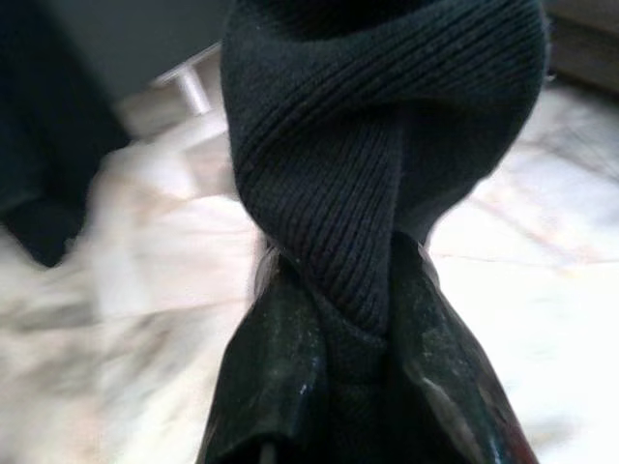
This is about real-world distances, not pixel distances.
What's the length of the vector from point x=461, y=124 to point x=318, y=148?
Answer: 2.7 cm
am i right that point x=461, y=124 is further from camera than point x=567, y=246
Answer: No
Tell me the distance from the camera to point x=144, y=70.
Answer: 88.5 cm
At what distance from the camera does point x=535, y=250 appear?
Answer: 82.0 cm
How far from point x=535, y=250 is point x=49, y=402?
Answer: 103.1 cm
